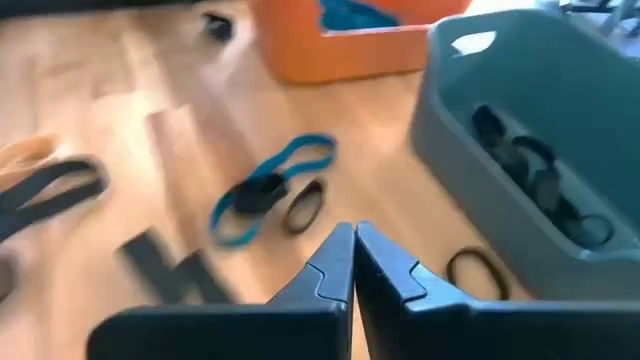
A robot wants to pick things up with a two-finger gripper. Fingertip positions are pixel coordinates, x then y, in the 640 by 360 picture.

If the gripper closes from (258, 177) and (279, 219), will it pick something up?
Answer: Yes

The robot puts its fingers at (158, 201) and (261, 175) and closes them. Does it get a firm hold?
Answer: No

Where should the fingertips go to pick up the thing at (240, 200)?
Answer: [[253, 235], [255, 172]]

